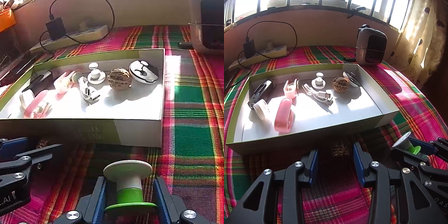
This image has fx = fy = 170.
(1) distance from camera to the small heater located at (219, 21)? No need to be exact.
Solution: about 22 centimetres
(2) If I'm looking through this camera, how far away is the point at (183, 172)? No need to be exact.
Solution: about 13 centimetres
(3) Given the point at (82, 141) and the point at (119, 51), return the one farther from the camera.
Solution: the point at (119, 51)
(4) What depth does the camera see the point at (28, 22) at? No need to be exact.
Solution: about 57 centimetres
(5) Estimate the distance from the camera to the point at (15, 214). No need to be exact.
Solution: about 13 centimetres
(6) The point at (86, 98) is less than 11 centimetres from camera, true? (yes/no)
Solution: no
